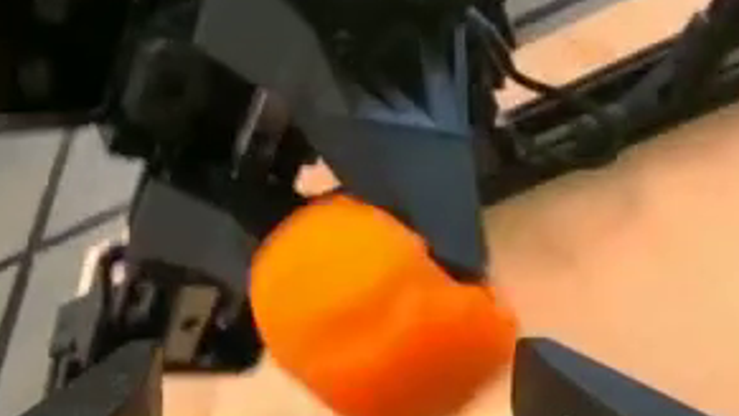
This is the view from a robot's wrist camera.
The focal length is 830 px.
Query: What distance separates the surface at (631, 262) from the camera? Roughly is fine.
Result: approximately 51 centimetres
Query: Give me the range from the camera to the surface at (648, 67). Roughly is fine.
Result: approximately 61 centimetres
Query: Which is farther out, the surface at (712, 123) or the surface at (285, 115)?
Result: the surface at (712, 123)
